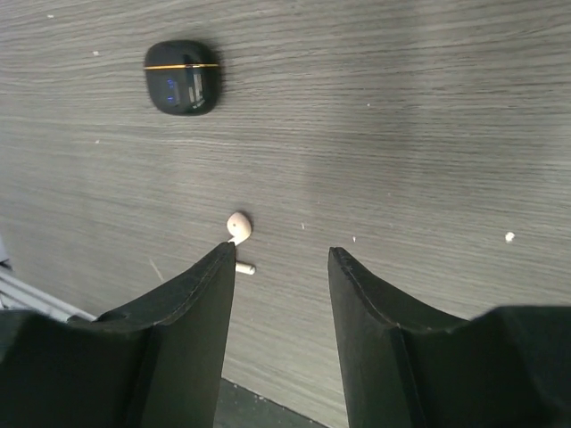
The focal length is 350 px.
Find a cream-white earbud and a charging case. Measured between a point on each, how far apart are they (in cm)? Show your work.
Cream-white earbud: pixel (238, 225), depth ≈ 24.1 cm
Charging case: pixel (181, 67), depth ≈ 20.3 cm
Difference in the image plane ≈ 9.8 cm
Depth difference = 24.1 − 20.3 = 3.8 cm
Total distance = √(difference in the image plane² + depth difference²) = √(9.8² + 3.8²) = 10.5 cm
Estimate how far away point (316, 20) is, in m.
0.180
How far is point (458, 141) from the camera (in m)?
0.166
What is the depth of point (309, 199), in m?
0.217
